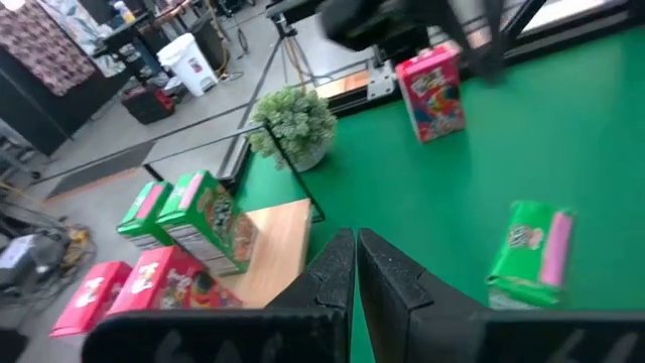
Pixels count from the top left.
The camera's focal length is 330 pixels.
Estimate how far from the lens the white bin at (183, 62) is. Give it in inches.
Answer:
138.4 in
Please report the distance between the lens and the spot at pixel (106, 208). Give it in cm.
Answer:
275.6 cm
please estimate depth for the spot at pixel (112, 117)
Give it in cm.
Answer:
469.9 cm
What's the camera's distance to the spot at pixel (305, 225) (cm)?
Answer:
43.3 cm
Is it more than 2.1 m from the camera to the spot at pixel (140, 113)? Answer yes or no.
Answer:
Yes
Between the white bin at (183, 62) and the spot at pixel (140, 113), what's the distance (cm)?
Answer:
80.4 cm
